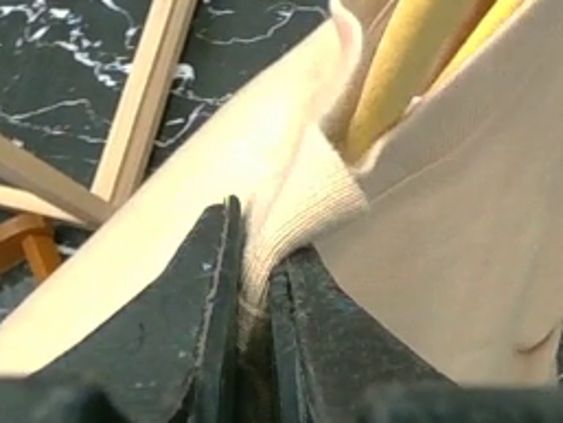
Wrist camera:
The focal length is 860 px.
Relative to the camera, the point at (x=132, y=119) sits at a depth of 52 cm.
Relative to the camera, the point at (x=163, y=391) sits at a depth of 8 cm.
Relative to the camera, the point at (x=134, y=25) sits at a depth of 59 cm.
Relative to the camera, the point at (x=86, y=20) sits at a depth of 60 cm.
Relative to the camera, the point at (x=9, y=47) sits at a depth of 61 cm.
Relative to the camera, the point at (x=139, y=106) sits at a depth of 53 cm.
